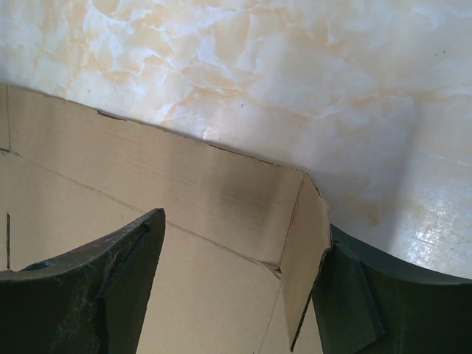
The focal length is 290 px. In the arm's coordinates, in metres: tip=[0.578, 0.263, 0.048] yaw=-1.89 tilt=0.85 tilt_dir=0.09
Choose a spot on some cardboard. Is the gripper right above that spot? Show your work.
Cardboard: at (248, 239)
Going straight down, the gripper lands at: (243, 210)
Offset right in the picture ≈ 0.002 m
Offset up in the picture ≈ -0.017 m
Picture right, in the arm's axes = (cos(yaw), sin(yaw)) = (cos(-1.89), sin(-1.89)) = (-0.314, -0.949)
Picture up, in the arm's axes = (-sin(yaw), cos(yaw)) = (0.949, -0.314)
Move = offset right * picture right + offset up * picture up = 0.002 * (-0.314, -0.949) + (-0.017) * (0.949, -0.314) = (-0.017, 0.003) m
Goal = tip + move = (0.578, 0.263) + (-0.017, 0.003) = (0.561, 0.266) m
Distance to move = sqrt((-0.017)^2 + 0.003^2) = 0.017 m
Lined up (within 0.02 m)? 0.017 < 0.02, so yes
